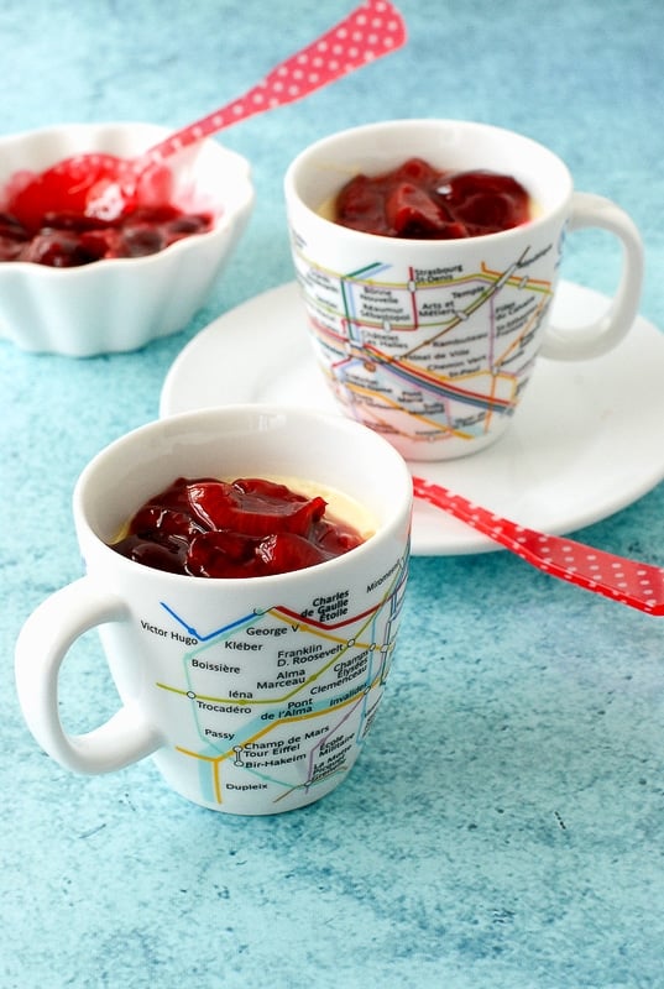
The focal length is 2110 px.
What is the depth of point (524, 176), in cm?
52.5
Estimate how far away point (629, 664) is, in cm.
45.6
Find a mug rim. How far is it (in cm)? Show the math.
Position in the image: (228, 413)
Edges: (72, 500), (411, 480)
Apparent span = √((411 - 72)² + (500 - 480)²) = 340 px
Actual span ≈ 6.6 cm
Distance from the camera = focal length · actual span / apparent span = 2110 · 6.6 / 340 = 41.0 cm
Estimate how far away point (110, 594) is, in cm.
38.3
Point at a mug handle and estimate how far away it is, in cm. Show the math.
Position in the image: (45, 684)
Edges: (52, 595), (99, 770)
Apparent span = √((99 - 52)² + (770 - 595)²) = 181 px
Actual span ≈ 3.3 cm
Distance from the camera = focal length · actual span / apparent span = 2110 · 3.3 / 181 = 38.5 cm
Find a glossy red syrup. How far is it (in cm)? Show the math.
Position in the image: (234, 529)
Edges: (113, 544), (360, 537)
Apparent span = √((360 - 113)² + (544 - 537)²) = 247 px
Actual span ≈ 4.7 cm
Distance from the camera = focal length · actual span / apparent span = 2110 · 4.7 / 247 = 40.1 cm
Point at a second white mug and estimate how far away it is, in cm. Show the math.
Position in the image: (443, 293)
Edges: (312, 145), (529, 377)
Apparent span = √((529 - 312)² + (377 - 145)²) = 318 px
Actual span ≈ 7.5 cm
Distance from the camera = focal length · actual span / apparent span = 2110 · 7.5 / 318 = 49.8 cm
